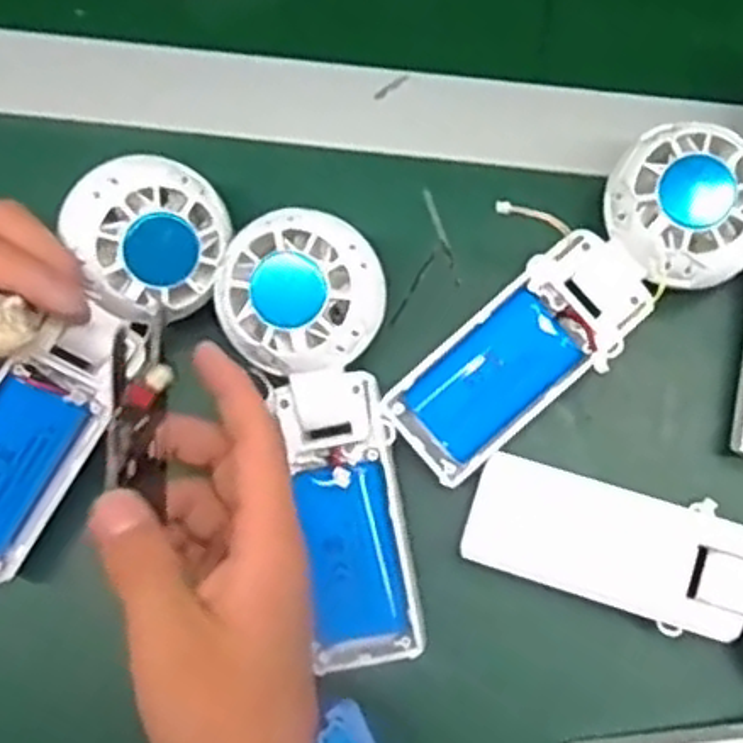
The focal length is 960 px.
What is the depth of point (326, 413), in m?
0.357
